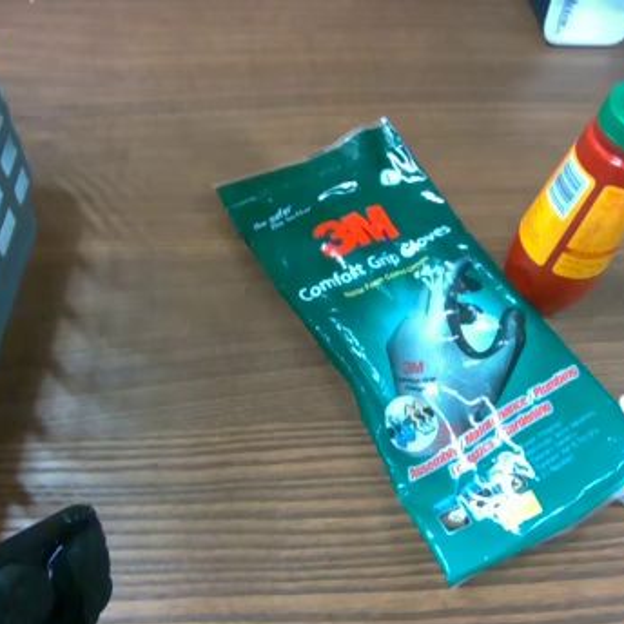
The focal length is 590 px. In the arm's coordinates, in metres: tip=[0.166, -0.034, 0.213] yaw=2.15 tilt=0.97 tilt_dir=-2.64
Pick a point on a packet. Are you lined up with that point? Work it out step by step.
Packet: pixel (512, 450)
Spot straight below the gripper: (335, 617)
Error right in the image ≈ 0.089 m
Error up in the image ≈ 0.081 m
Image right, in the arm's axes = (cos(yaw), sin(yaw)) = (cos(2.15), sin(2.15)) = (-0.547, 0.837)
Image up, in the arm's axes = (-sin(yaw), cos(yaw)) = (-0.837, -0.547)
Move = error right · image right + error up · image up = 0.089 · (-0.547, 0.837) + 0.081 · (-0.837, -0.547) = (-0.116, 0.030) m
New position = tip + move = (0.166, -0.034) + (-0.116, 0.030) = (0.050, -0.004) m
Distance to move = √((-0.116)² + 0.030²) = 0.120 m
Lined up (within 0.02 m)? 0.120 ≥ 0.02, so no
